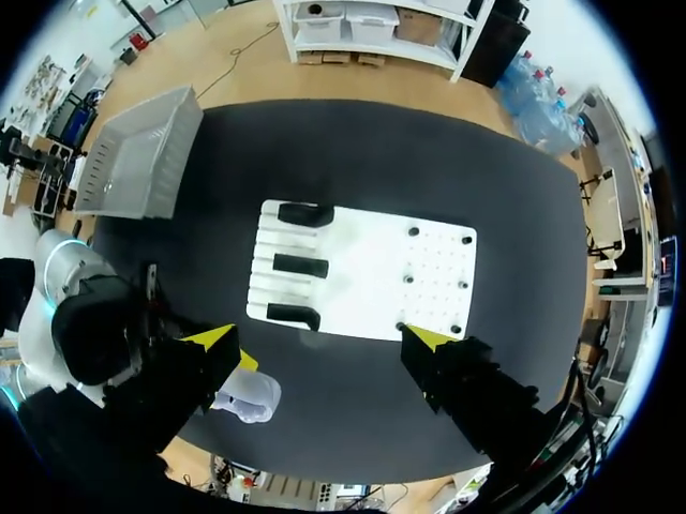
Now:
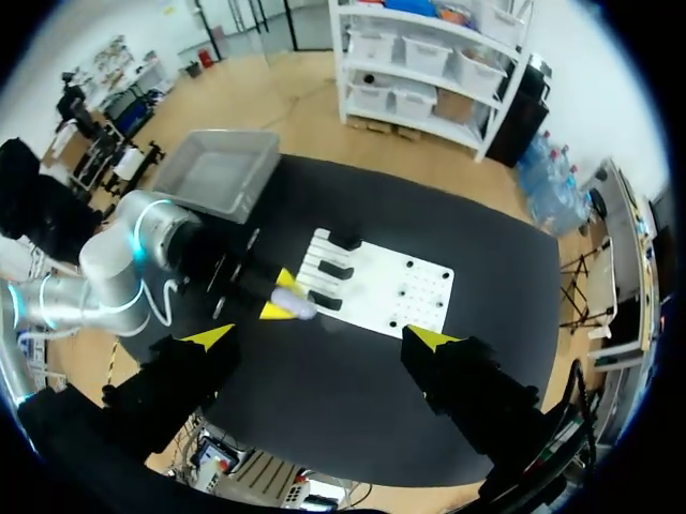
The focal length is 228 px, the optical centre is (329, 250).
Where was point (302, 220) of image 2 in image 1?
[246, 192]
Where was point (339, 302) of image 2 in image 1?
[315, 314]
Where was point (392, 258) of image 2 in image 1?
[387, 226]
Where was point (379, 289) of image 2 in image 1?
[374, 278]
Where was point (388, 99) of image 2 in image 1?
[342, 27]
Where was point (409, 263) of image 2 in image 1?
[414, 231]
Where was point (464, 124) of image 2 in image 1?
[434, 45]
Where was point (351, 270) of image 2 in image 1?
[323, 262]
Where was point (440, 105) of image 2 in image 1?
[403, 27]
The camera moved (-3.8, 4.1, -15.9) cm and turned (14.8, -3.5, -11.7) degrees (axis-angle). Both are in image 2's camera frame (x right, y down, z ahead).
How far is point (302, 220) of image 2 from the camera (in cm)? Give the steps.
Same point in image 1: (246, 192)
Lens distortion: too large to triangulate
Estimated depth ≈ 48.2 cm
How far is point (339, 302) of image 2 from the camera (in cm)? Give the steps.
Same point in image 1: (315, 314)
Lens distortion: small
Corrected for the turn = (315, 314) rotated by (-14.8, 3.5, 11.7) degrees = (308, 380)
Parallax in y = 380 − 302 = 78 px
Pixels from centre = 380 − 250 = 130 px
Depth = (focal length × move down − pixels from centre × move ahead) ÷ parallax = (228 × 4.1 − 130 × (-15.9)) ÷ 78 = (934.8 − (-2067)) ÷ 78 = 3001.8 ÷ 78 = 38.5 cm
